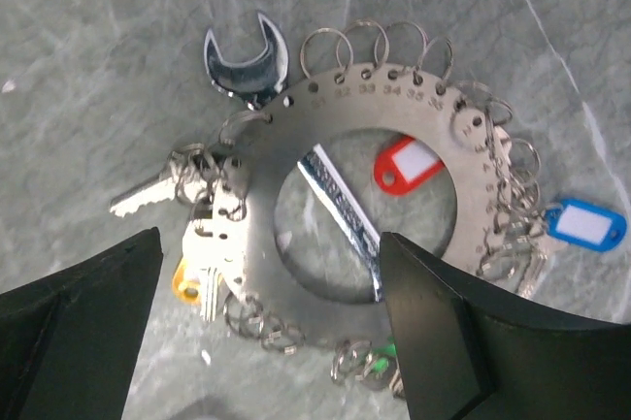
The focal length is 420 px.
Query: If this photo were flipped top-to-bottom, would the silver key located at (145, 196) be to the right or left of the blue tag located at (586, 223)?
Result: left
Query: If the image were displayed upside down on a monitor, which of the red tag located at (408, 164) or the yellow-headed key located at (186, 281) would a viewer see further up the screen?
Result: the yellow-headed key
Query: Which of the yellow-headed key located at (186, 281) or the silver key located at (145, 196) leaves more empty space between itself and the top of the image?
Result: the yellow-headed key
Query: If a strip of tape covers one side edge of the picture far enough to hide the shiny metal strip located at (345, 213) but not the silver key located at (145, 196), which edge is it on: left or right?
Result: right
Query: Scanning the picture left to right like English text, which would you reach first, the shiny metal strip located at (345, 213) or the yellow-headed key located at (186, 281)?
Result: the yellow-headed key
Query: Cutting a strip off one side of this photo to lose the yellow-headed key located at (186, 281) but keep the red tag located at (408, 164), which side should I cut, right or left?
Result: left
